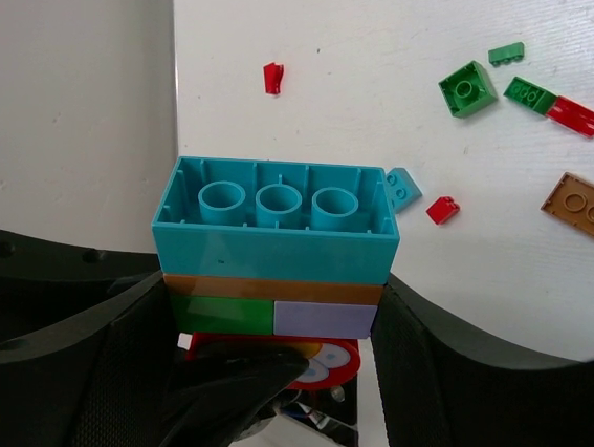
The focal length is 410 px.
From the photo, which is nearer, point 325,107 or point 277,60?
point 325,107

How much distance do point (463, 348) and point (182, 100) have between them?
0.639m

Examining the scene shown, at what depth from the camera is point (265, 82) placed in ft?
1.613

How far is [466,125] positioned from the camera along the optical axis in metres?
0.349

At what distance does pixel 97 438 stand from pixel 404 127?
363 mm

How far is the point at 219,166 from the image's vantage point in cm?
12.8

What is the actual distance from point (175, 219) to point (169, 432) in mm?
85

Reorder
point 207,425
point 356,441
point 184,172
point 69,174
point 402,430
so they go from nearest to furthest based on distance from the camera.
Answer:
point 402,430 < point 184,172 < point 207,425 < point 356,441 < point 69,174

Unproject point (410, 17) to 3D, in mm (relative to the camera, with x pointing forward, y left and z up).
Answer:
(375, -103, 188)

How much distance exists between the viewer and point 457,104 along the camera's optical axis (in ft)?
1.105

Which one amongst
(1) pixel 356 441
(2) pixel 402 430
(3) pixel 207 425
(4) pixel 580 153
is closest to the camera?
(2) pixel 402 430

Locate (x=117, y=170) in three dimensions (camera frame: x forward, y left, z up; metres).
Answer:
(0.670, 0.294, 0.087)

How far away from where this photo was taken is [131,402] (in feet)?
0.318

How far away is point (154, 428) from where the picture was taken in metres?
0.113

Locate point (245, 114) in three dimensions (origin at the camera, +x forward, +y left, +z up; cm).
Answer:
(54.1, 6.8, 14.3)

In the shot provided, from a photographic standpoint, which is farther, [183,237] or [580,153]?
[580,153]

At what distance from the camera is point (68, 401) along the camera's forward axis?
70mm

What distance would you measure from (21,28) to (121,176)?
23.9cm

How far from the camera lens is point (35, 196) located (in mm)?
578

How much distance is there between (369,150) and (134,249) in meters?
0.469

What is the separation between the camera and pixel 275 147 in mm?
509

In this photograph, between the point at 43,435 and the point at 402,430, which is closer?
the point at 43,435

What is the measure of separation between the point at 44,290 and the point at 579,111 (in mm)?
339
